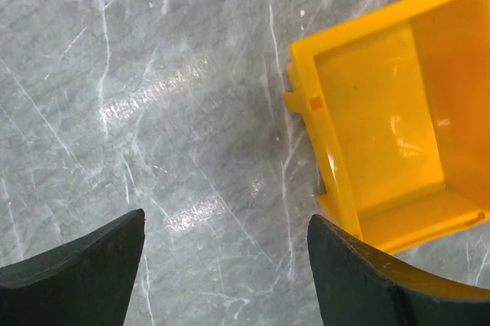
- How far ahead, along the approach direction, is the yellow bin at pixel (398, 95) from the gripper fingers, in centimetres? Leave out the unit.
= 13.8
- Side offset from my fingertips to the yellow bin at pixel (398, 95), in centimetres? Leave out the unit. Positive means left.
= -13.2
